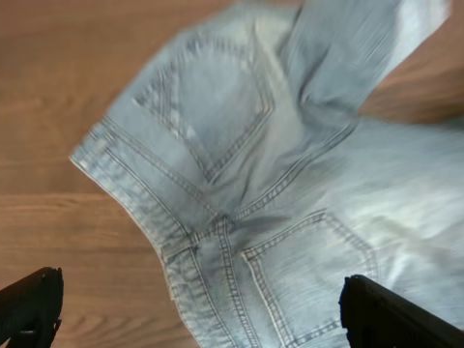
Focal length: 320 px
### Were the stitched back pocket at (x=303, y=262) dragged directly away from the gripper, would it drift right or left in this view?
Right.

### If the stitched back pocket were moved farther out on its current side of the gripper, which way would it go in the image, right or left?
Right.

